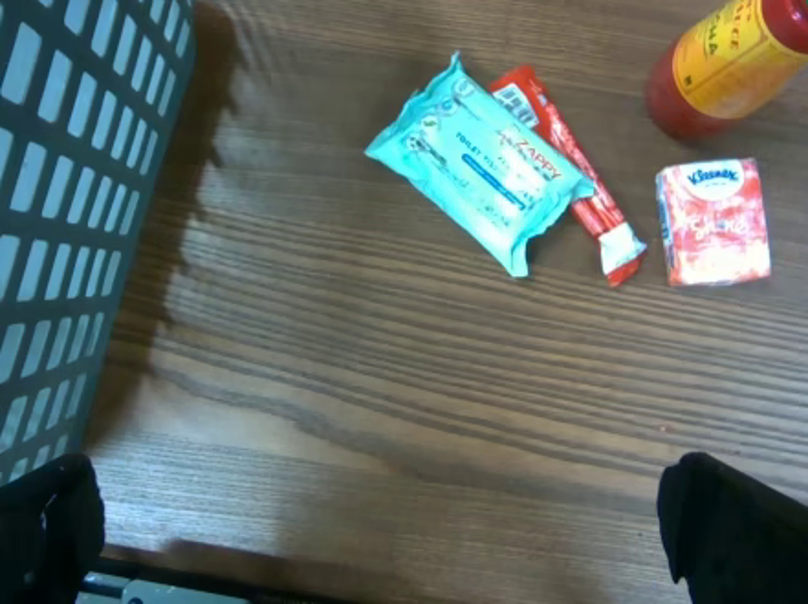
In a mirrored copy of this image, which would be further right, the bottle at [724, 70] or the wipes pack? the wipes pack
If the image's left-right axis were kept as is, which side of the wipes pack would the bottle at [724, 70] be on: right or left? right
